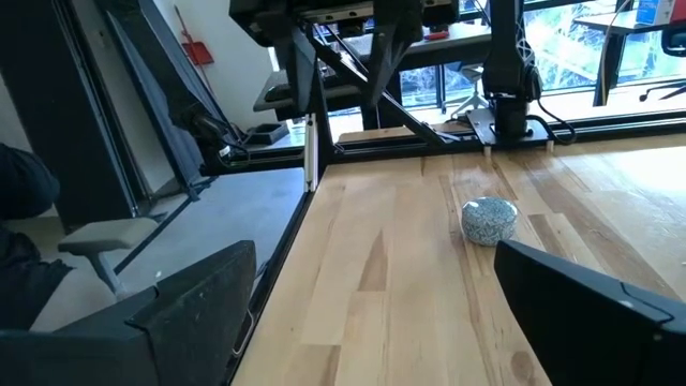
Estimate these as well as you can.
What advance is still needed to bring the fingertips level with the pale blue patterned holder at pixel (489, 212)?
Approx. 0.278 meters
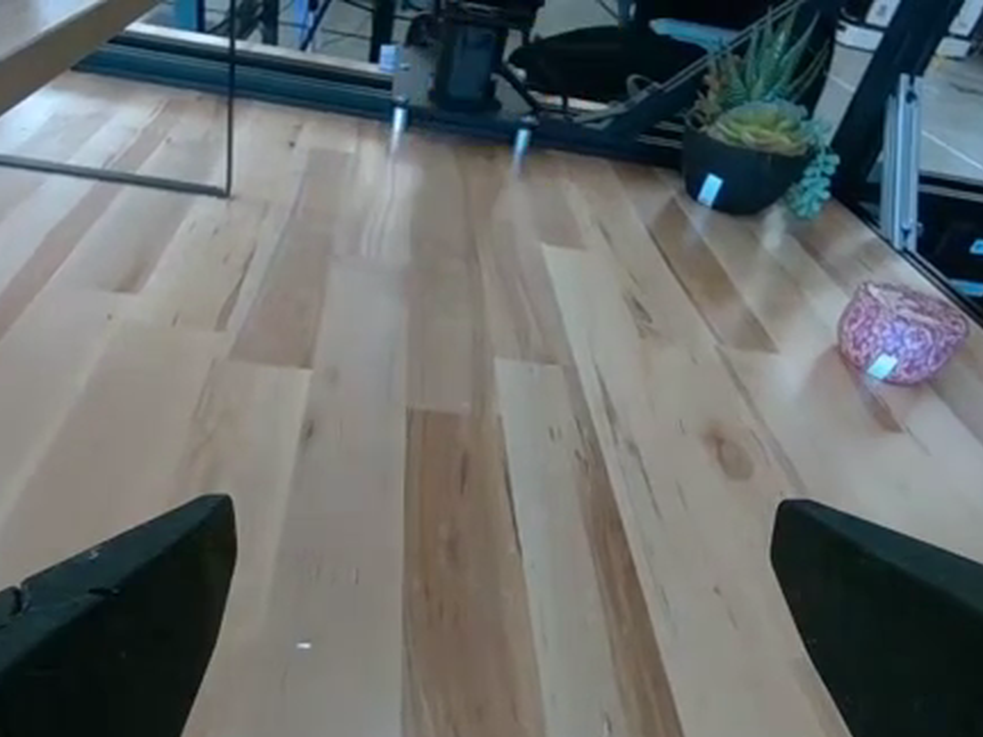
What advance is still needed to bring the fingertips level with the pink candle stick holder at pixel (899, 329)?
Approx. 0.309 meters
